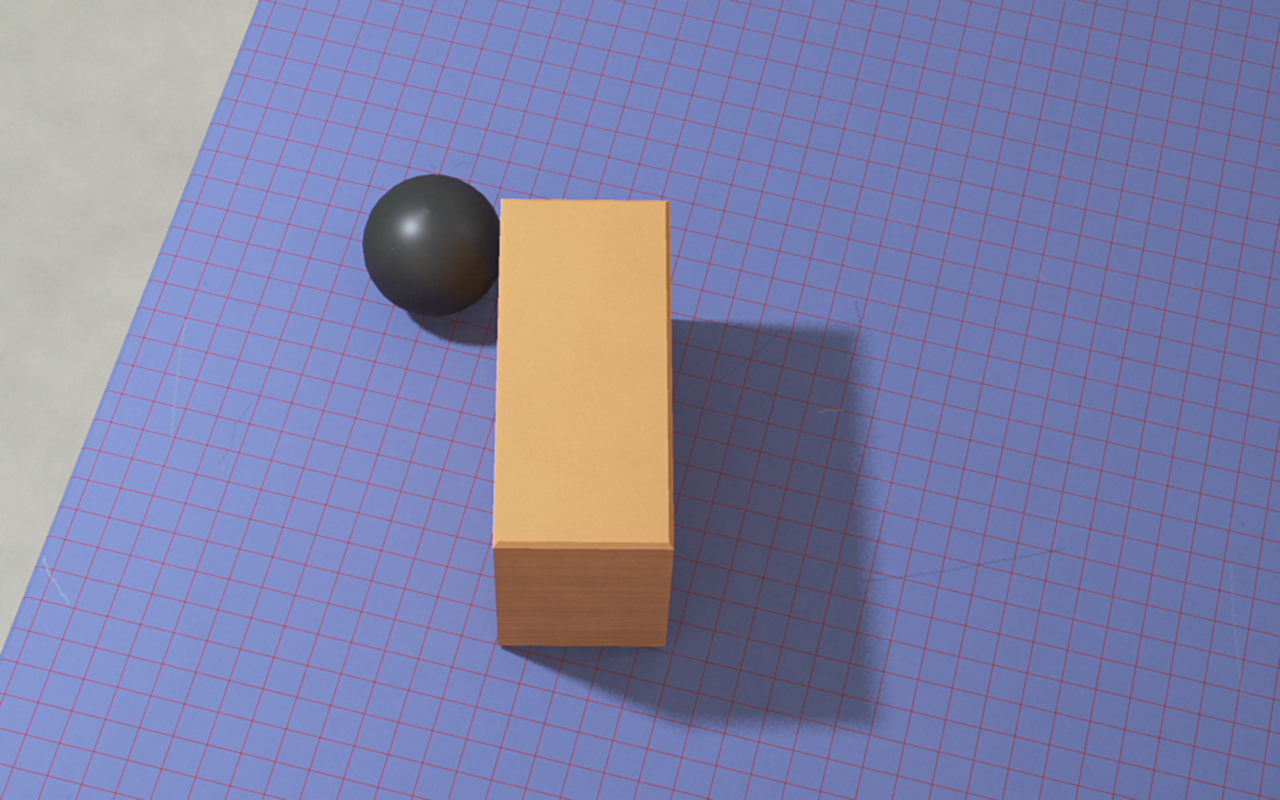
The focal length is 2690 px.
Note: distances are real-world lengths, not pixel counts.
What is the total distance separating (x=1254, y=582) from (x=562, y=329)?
0.225 meters

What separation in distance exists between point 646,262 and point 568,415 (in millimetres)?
55

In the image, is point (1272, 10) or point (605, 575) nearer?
point (605, 575)

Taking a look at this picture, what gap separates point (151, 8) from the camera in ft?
5.543

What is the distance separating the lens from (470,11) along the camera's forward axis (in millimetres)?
903

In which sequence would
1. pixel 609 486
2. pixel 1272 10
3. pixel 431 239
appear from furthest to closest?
pixel 1272 10
pixel 431 239
pixel 609 486

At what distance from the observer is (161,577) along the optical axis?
0.802m

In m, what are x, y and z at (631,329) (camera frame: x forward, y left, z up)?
(0.766, 0.002, 0.020)

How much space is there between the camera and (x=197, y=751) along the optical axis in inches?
30.57

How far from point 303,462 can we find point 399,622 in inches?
2.42

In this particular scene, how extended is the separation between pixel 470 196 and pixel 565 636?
0.139 meters

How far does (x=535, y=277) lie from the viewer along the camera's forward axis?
77.3 cm

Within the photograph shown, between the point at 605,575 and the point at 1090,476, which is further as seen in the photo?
the point at 1090,476

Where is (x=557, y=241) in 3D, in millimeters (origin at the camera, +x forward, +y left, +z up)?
(779, 24, 46)

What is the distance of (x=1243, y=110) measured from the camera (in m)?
0.892

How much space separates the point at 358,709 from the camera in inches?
30.86

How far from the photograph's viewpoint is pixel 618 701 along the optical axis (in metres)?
0.787
